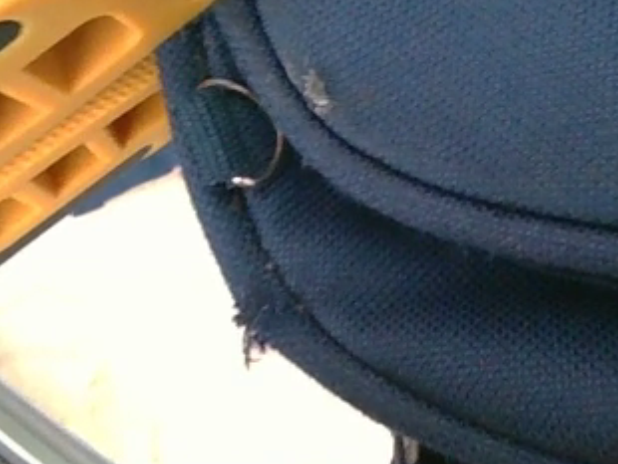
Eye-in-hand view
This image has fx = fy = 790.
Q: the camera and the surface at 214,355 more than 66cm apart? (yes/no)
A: no
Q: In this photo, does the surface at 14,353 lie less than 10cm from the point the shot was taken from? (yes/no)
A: no
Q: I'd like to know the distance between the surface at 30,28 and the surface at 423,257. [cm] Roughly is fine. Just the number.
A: 4
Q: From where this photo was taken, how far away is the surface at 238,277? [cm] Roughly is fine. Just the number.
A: 9
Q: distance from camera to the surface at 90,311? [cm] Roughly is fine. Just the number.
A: 30
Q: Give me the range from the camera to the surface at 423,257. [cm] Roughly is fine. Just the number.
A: 8
